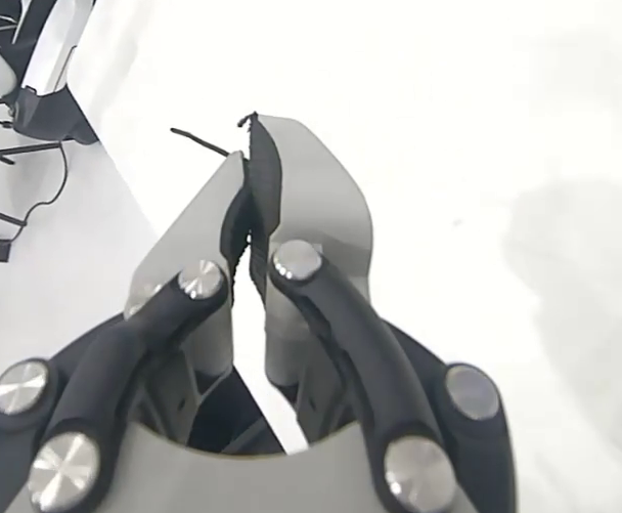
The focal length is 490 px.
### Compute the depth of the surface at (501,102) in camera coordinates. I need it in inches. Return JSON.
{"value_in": 9.4}

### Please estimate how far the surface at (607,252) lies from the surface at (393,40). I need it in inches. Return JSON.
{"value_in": 6.3}

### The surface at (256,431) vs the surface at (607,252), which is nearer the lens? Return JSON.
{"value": "surface at (607,252)"}

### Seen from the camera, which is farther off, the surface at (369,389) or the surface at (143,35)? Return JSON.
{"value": "surface at (143,35)"}

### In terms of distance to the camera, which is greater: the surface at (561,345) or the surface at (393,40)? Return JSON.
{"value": "surface at (393,40)"}

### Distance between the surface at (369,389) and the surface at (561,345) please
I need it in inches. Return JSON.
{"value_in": 7.4}

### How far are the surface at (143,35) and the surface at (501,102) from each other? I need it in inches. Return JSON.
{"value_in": 15.2}

